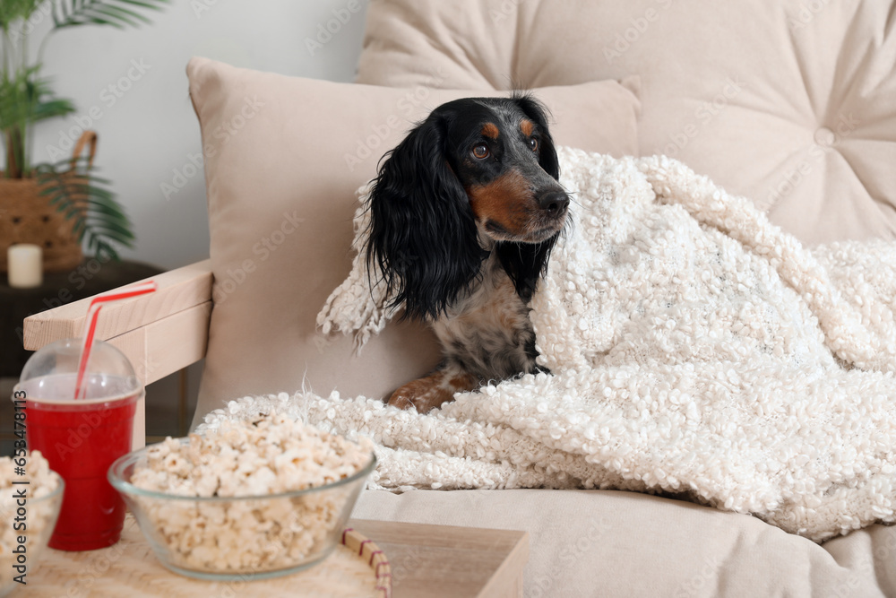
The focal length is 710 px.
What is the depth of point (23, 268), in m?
1.908
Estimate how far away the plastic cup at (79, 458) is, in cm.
64.8
